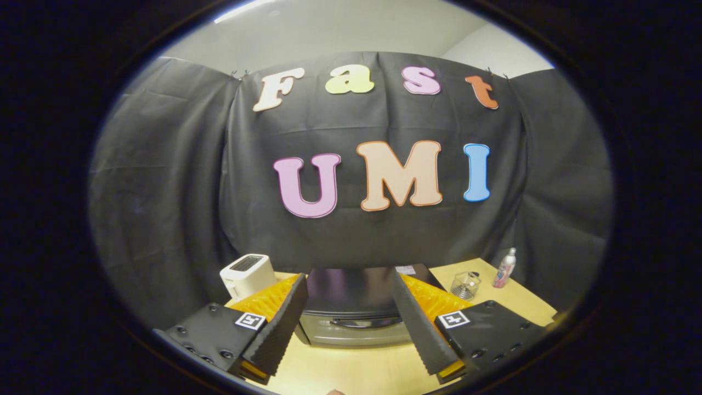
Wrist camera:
- farther item, point x=303, y=330 vs point x=412, y=128: point x=412, y=128
- point x=237, y=237 distance from point x=377, y=209 (centimetres): 70.6
- depth reading for point x=223, y=219 (centimetres): 73.8
- measured distance point x=242, y=89 to point x=303, y=330 (centimetres): 126.4
- point x=223, y=219 ↔ point x=416, y=127 distance (centimetres): 104.9
- sensor-to-point x=416, y=127 distance (centimetres): 67.9
- camera-to-point x=377, y=209 distance (centimetres): 72.8
